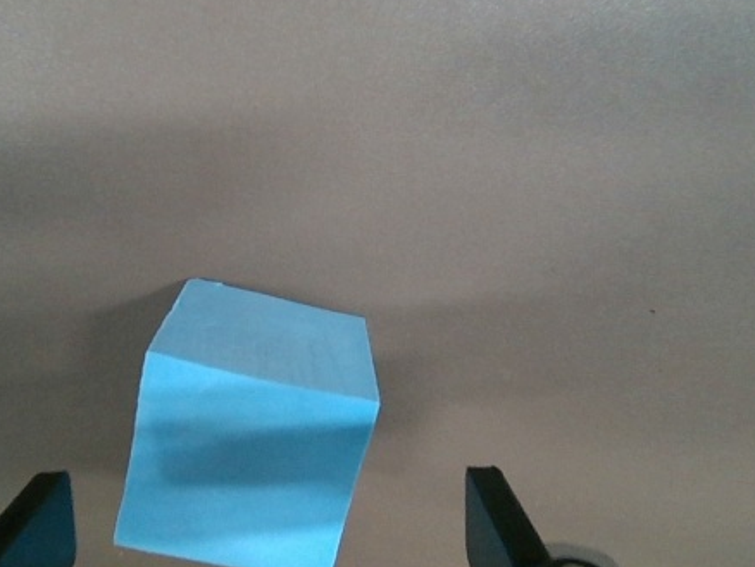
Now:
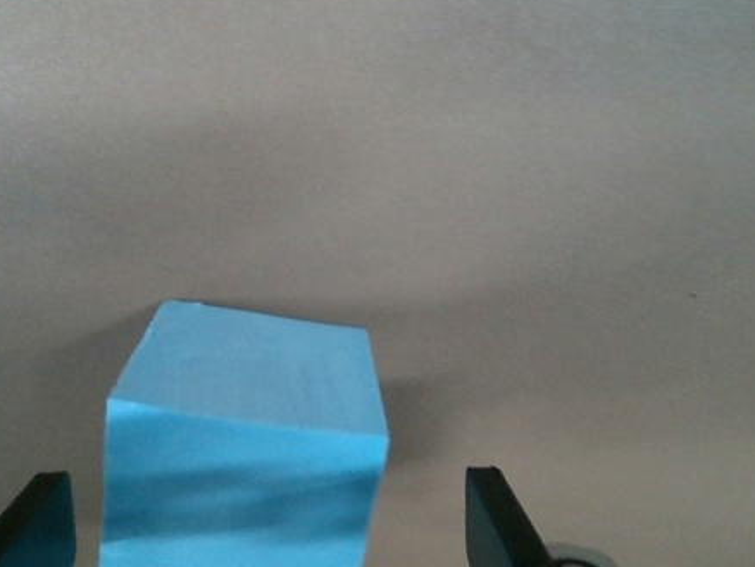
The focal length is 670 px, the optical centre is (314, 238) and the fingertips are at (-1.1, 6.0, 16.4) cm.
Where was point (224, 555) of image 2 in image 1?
[232, 494]
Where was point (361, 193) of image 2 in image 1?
[369, 198]
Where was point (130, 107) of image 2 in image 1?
[175, 106]
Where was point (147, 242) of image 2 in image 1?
[178, 225]
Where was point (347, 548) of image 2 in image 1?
[336, 496]
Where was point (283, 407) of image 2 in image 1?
[293, 372]
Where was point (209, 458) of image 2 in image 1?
[227, 408]
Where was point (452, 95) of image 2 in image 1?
[456, 119]
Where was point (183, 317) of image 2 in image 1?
[206, 293]
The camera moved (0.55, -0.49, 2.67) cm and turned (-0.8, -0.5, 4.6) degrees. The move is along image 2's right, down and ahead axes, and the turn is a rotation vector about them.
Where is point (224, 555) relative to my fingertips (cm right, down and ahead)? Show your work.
In image 1: (232, 494)
Lens distortion: small
Without the rotation = (232, 494) rotated by (0.8, 0.5, -4.6) degrees = (259, 489)
Shift in y = 489 - 555 = -66 px
Pixels from centre = 489 - 238 = 251 px
Depth = (focal length * move down - pixels from centre * move ahead) / shift = (670 * (-0.49) - 251 * 2.67) / (-66) = (-328.3 - 670.17) / (-66) = -998.47 / (-66) = 15.1 cm
Right of the camera = (x - centre x) * depth / focal length = (224 - 314) * 15.1 / 670 = -2.0 cm
Down from the camera = (y - centre y) * depth / focal length = (555 - 238) * 15.1 / 670 = 7.1 cm
Offset = (right, down, depth) - fingertips = (-2.0, 7.1, 15.1) - (-1.1, 6.0, 16.4) = (-0.9, 1.1, -1.3) cm
If I closed now, would that point be between the fingertips? maybe
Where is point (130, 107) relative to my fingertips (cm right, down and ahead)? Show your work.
In image 1: (175, 106)
Lens distortion: small
Without the rotation = (175, 106) rotated by (0.8, 0.5, -4.6) degrees = (170, 108)
Shift in x = 170 - 130 = 40 px
Pixels from centre = 170 - 314 = -144 px
Depth = (focal length * move right - pixels from centre * move ahead) / shift = (670 * 0.55 - (-144) * 2.67) / 40 = (368.5 - (-384.48)) / 40 = 752.98 / 40 = 18.8 cm
Right of the camera = (x - centre x) * depth / focal length = (130 - 314) * 18.8 / 670 = -5.2 cm
Down from the camera = (y - centre y) * depth / focal length = (107 - 238) * 18.8 / 670 = -3.7 cm
Offset = (right, down, depth) - fingertips = (-5.2, -3.7, 18.8) - (-1.1, 6.0, 16.4) = (-4.1, -9.7, 2.4) cm
If I closed now, would that point be between the fingertips? no
